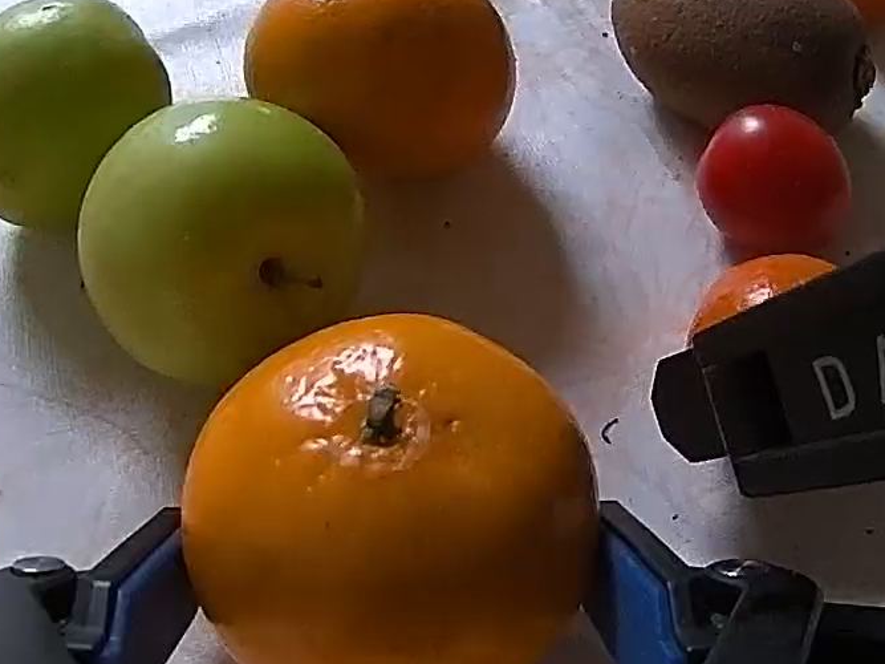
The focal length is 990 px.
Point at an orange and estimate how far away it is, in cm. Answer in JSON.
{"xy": [389, 503], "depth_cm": 11.6}
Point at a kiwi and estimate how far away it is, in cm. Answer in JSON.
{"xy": [721, 29], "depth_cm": 20.7}
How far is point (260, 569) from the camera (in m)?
0.120
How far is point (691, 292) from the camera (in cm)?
19.9
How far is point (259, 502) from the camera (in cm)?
12.1
